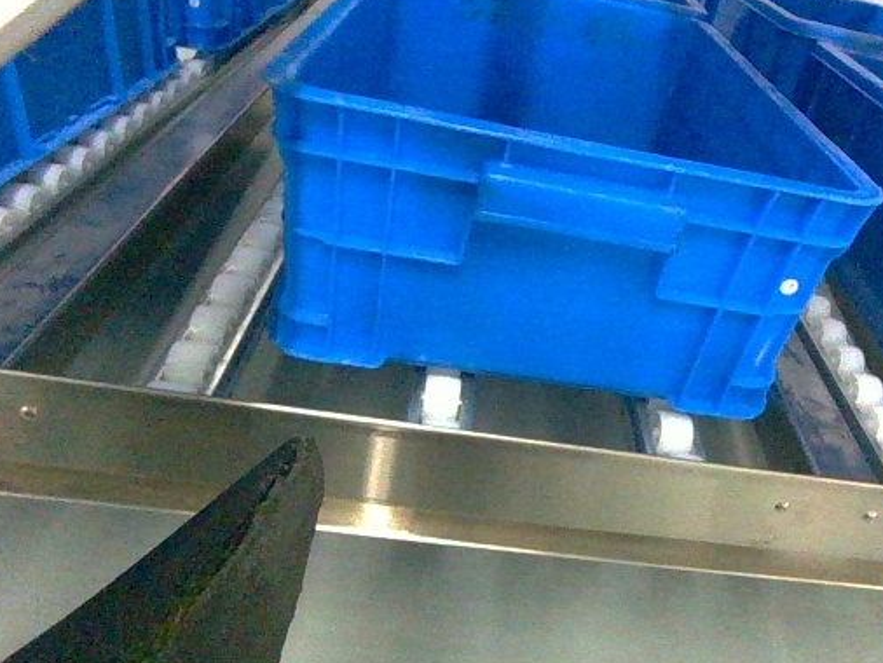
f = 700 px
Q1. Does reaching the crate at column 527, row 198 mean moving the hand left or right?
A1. left

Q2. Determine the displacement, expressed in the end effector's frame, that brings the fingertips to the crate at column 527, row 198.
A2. 1.4 centimetres left / 5.5 centimetres down / 23.8 centimetres forward

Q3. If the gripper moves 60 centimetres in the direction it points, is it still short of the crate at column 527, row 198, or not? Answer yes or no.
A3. no

